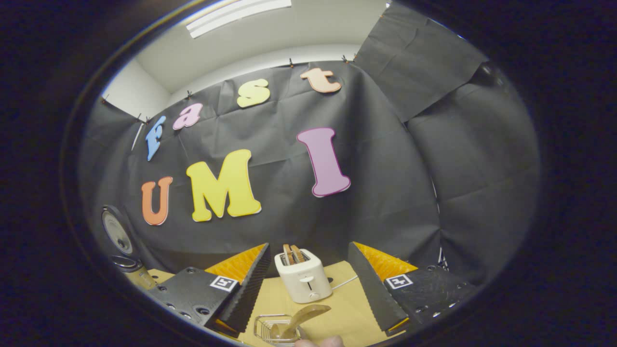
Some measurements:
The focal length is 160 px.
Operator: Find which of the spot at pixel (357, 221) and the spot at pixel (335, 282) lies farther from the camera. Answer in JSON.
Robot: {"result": "spot at pixel (357, 221)"}
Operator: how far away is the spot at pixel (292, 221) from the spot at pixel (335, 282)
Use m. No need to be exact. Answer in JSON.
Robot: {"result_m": 0.30}
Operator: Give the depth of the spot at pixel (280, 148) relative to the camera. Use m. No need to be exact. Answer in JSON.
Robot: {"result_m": 0.62}
